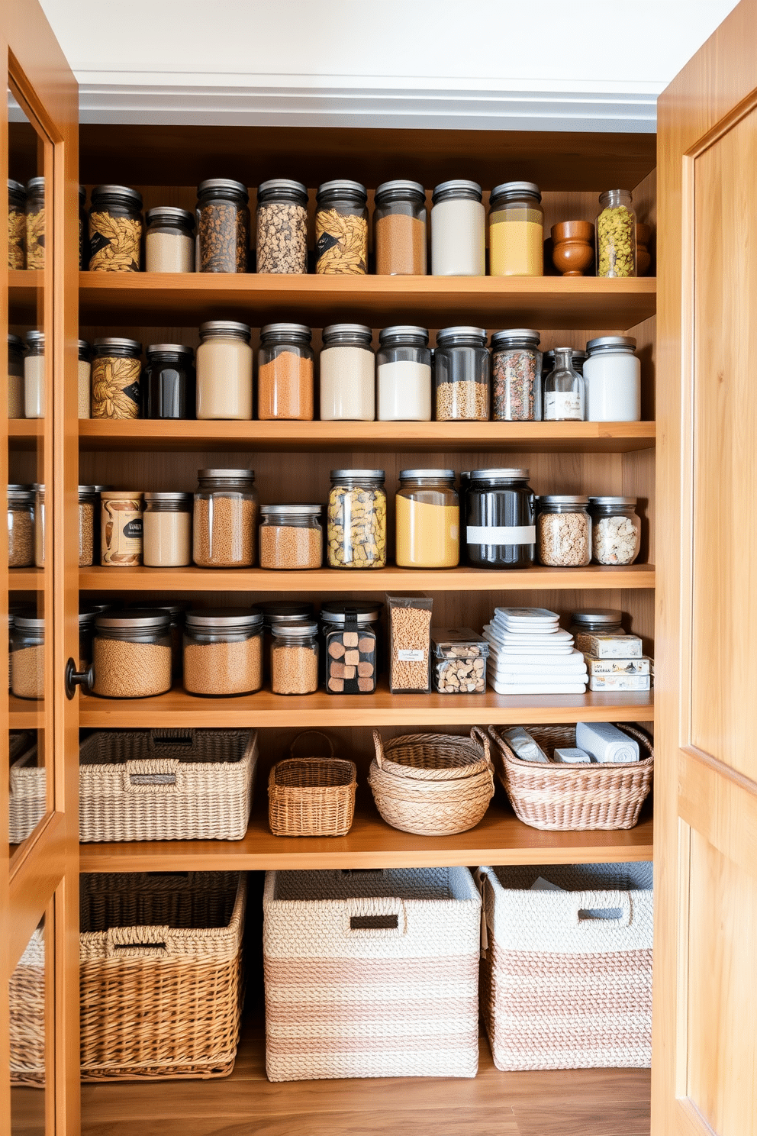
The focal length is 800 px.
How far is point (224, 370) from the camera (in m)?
1.658
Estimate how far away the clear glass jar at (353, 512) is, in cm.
170.5
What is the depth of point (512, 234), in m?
1.667
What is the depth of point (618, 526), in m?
1.811
